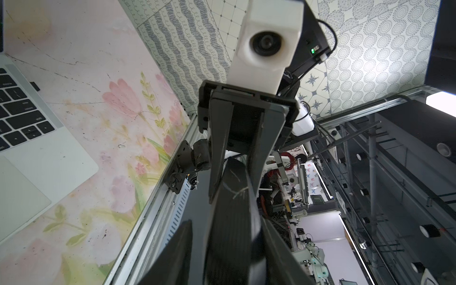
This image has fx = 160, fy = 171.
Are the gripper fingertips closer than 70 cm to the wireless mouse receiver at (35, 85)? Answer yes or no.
yes

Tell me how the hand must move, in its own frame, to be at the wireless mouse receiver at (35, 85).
left by 31.8 cm; up by 4.2 cm; forward by 21.4 cm

